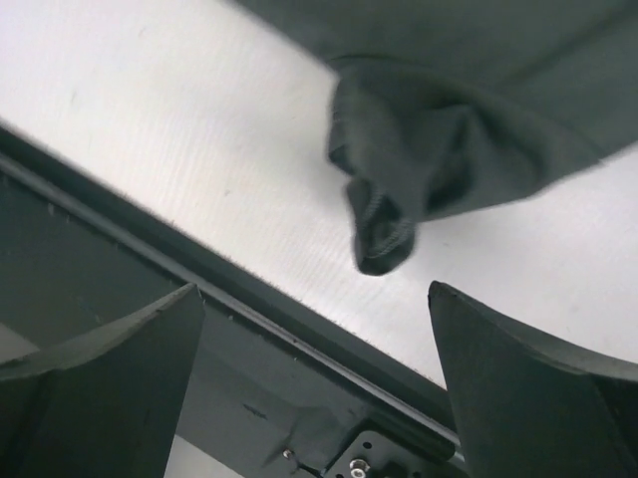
the spot at 104,204 camera depth (cm) ... 26.0
camera depth of the spot at 24,455 (cm) ... 6.2
distance camera to the spot at 184,200 (cm) ... 24.7
range to the spot at 415,427 (cm) ... 26.3
the spot at 78,312 depth from viewpoint (cm) ... 29.4
viewer distance to the spot at 44,56 (cm) ... 23.4
range to the spot at 217,201 (cm) ... 24.2
Euclidean distance the spot at 78,312 to the spot at 184,200 (cm) ... 13.5
